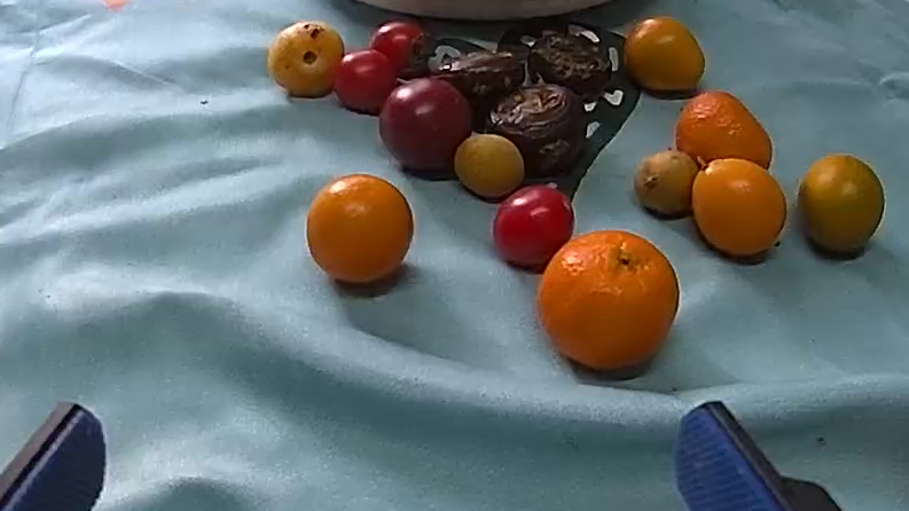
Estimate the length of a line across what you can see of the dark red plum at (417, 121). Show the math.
Physical size ~ 3.6 cm
Edges: (383, 104), (461, 143)
Size in the image = sqrt((461 - 383)**2 + (143 - 104)**2) = 87 px
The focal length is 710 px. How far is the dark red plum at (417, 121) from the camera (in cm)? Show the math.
Depth = focal length * physical size / size in the image = 710 * 3.6 / 87 = 29.4 cm
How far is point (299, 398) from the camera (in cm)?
21.7
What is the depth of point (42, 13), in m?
0.443
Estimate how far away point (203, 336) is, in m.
0.235
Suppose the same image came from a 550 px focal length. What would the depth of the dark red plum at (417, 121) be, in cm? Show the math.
Depth = focal length * physical size / size in the image = 550 * 3.6 / 87 = 22.8 cm
